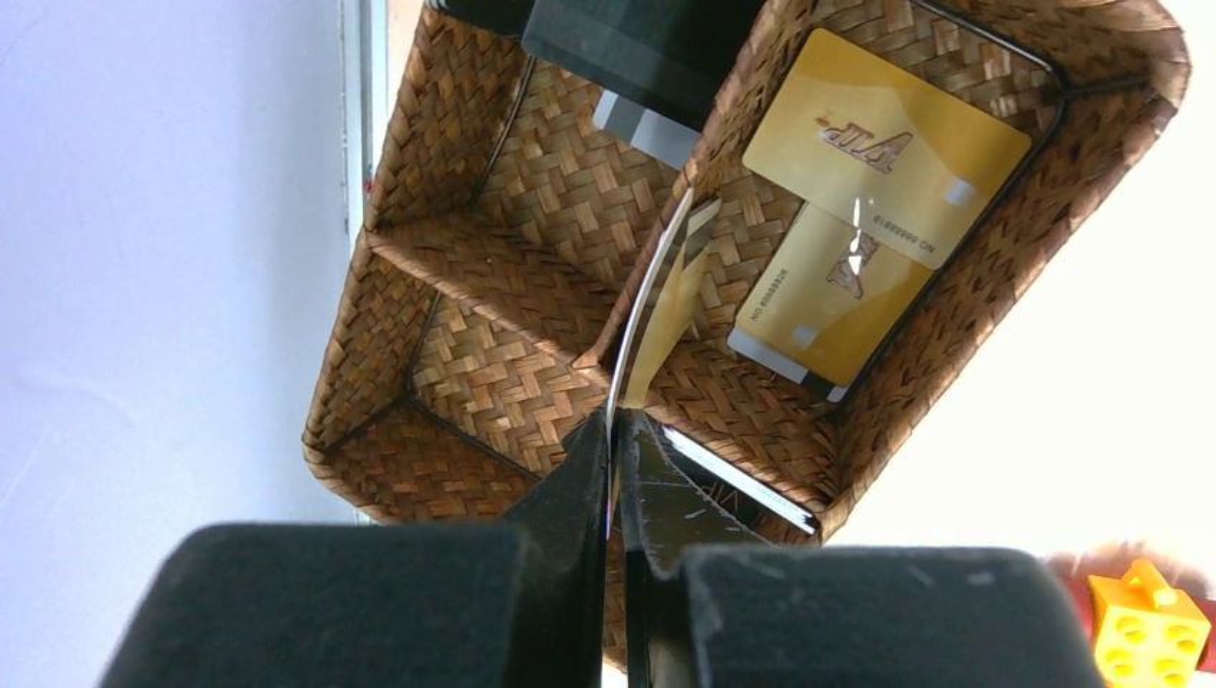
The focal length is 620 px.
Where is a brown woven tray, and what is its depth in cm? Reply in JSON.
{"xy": [483, 373], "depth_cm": 31.4}
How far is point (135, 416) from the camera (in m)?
0.266
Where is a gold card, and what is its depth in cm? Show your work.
Location: (872, 142)
Opposite edges: (779, 93), (984, 205)
Span in the image = √((984 − 779)² + (205 − 93)²) = 234 px
Real span ≈ 8.5 cm
Depth = focal length × real span / span in the image = 620 × 8.5 / 234 = 22.5 cm
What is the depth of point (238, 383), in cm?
31.7
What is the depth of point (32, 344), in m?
0.222
